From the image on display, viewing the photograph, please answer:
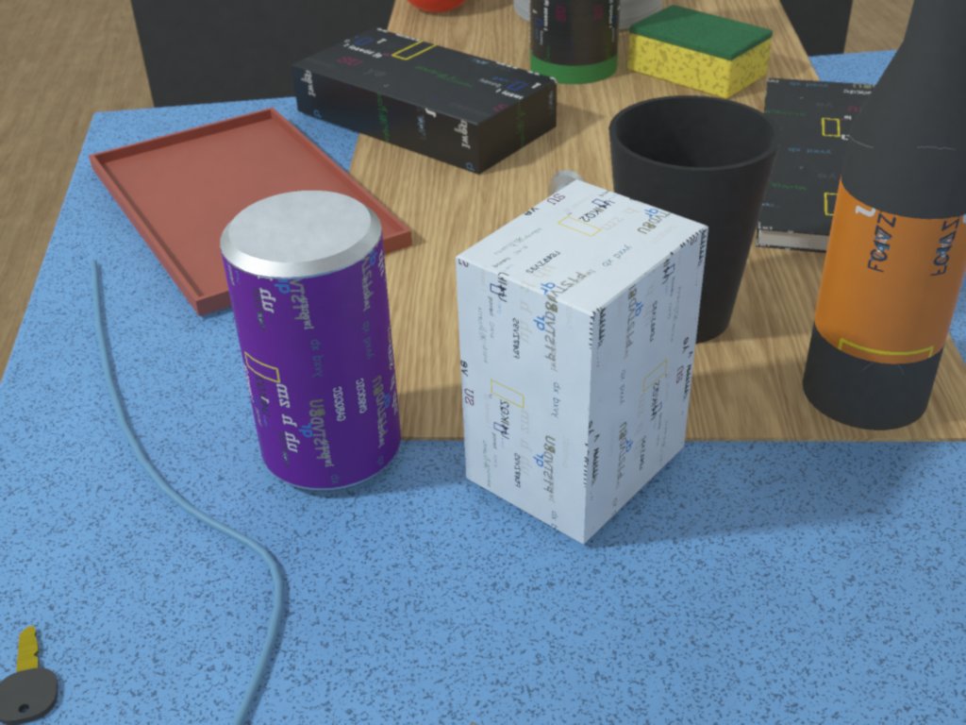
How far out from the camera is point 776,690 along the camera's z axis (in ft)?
1.368

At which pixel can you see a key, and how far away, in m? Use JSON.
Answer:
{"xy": [27, 684], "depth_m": 0.424}

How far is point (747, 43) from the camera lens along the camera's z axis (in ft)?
2.683

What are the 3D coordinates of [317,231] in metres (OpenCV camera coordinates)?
(-0.067, -0.053, 0.450)

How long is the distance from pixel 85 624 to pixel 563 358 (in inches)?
8.74

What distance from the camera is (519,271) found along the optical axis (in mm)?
426

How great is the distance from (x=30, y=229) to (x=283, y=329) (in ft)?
7.041

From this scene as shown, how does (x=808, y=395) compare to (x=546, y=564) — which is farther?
(x=808, y=395)

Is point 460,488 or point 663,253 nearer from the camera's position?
point 663,253

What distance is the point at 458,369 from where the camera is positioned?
57.5cm

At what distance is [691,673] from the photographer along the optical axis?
1.391ft

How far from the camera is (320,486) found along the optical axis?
0.499 metres

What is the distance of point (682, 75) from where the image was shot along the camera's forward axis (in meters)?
0.841

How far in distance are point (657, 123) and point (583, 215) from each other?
0.145m

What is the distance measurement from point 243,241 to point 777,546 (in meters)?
0.257

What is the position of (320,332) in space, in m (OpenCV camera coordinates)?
(-0.066, -0.012, 0.448)

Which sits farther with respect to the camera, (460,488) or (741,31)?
(741,31)

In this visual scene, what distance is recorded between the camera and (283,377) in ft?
1.518

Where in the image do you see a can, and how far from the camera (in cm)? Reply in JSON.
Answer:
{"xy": [315, 336], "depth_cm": 44.9}
